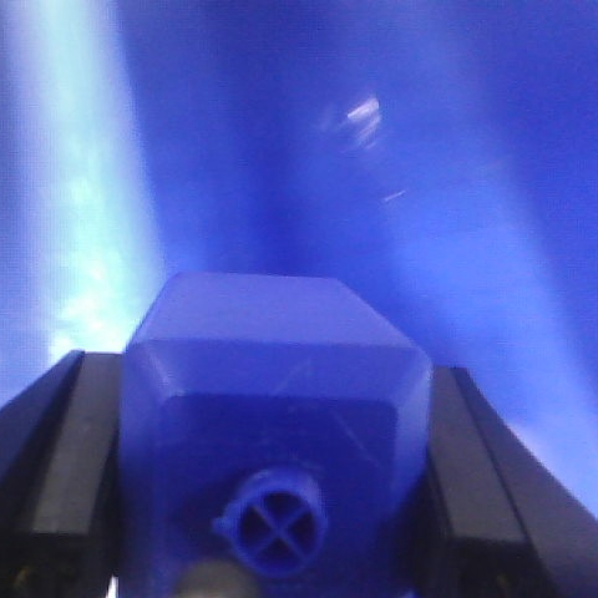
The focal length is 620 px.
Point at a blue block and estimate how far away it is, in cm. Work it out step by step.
Location: (274, 399)
Opposite edges: (121, 433), (425, 444)
Size in the image = √((425 - 121)² + (444 - 433)²) = 304 px
Physical size ≈ 4.1 cm
Depth = focal length × physical size / size in the image = 620 × 4.1 / 304 = 8.4 cm
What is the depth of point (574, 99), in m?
0.265
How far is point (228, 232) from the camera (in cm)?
29.6
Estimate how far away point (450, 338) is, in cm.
28.1
